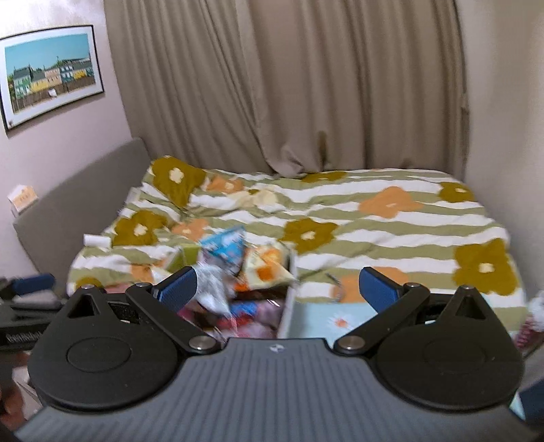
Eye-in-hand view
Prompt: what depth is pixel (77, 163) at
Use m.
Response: 1.096 m

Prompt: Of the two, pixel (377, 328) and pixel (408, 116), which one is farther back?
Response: Pixel (408, 116)

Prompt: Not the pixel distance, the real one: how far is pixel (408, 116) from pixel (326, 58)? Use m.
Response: 0.554 m

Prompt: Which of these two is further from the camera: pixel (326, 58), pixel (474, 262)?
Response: Pixel (326, 58)

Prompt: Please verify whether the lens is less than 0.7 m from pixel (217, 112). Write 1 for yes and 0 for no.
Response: 0

